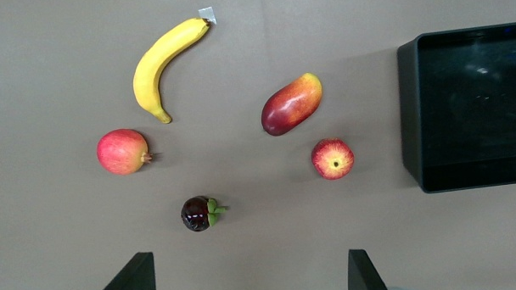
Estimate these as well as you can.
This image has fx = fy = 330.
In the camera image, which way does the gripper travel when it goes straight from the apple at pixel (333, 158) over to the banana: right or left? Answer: Left
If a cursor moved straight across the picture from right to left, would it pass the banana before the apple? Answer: No
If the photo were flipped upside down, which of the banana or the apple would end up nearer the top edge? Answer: The apple
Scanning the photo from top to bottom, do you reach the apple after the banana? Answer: Yes
